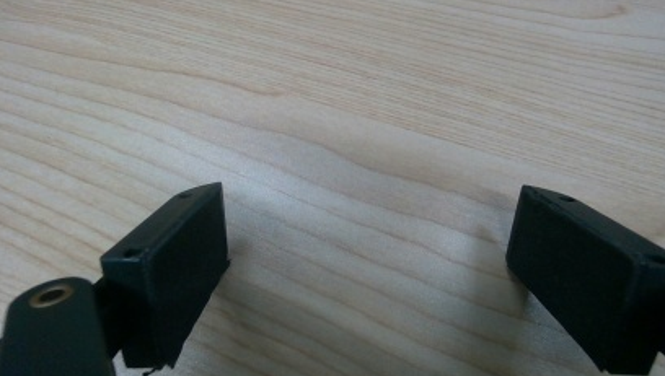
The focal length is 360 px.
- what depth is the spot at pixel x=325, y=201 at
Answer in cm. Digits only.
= 11.1
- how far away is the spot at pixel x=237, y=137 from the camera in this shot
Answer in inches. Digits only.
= 4.8
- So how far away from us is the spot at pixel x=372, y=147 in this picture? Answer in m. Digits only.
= 0.120
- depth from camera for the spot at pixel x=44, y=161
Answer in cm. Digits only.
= 11.7
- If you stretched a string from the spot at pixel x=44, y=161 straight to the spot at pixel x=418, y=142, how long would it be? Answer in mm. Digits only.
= 125
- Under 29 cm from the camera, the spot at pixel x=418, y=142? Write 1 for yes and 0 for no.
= 1
